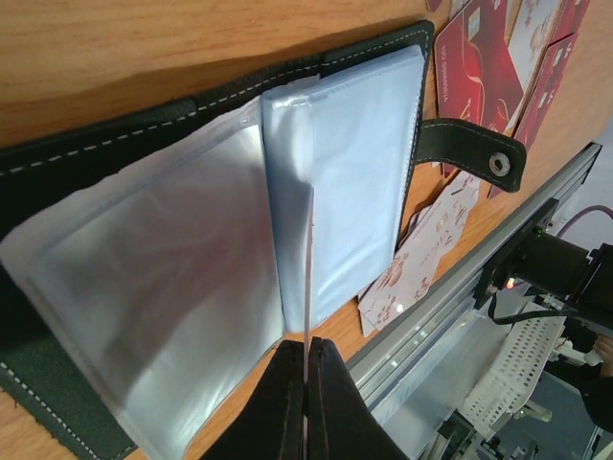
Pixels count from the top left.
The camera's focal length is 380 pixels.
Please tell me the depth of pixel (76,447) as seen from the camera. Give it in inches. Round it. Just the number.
4
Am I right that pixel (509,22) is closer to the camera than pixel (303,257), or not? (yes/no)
no
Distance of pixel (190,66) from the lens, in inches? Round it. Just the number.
3
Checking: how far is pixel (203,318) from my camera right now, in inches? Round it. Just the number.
4
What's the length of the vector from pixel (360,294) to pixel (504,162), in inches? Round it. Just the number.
4
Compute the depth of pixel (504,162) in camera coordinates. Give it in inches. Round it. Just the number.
6
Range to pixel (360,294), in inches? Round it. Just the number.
8
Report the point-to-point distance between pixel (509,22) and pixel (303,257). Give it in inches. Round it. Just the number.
6
